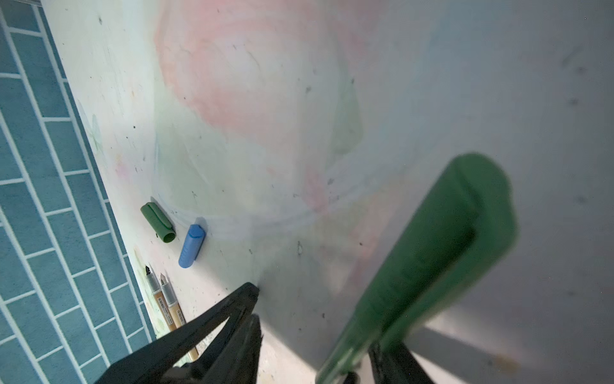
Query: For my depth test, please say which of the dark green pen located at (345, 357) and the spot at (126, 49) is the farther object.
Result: the spot at (126, 49)
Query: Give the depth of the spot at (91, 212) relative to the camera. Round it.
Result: 0.45 m
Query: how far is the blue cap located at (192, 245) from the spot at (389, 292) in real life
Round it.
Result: 0.17 m
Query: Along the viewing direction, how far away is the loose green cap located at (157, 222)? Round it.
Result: 0.23 m
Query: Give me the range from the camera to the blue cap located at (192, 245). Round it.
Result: 0.18 m
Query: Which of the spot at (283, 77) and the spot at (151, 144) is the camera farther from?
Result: the spot at (151, 144)
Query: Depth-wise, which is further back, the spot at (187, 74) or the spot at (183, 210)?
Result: the spot at (183, 210)
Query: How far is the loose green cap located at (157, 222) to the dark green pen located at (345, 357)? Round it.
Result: 0.22 m
